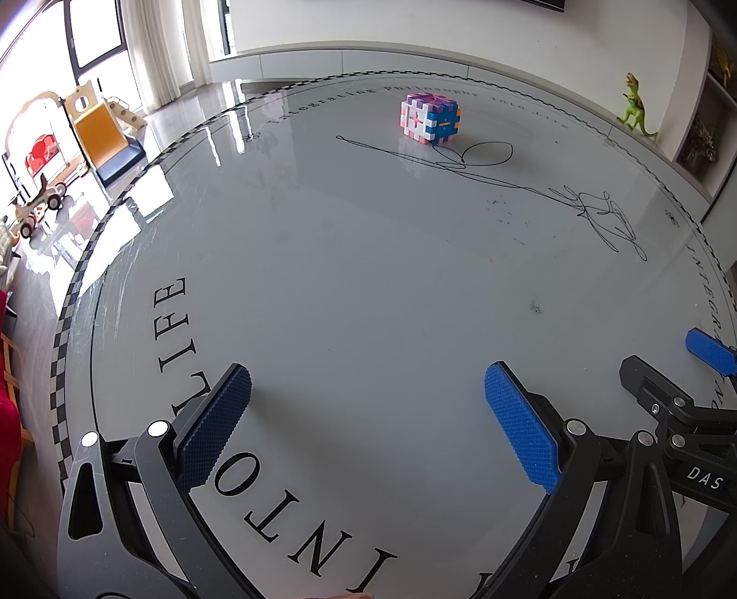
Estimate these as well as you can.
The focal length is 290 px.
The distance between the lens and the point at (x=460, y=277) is 149mm.
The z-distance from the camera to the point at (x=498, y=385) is 99mm.
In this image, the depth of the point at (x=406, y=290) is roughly 144mm.
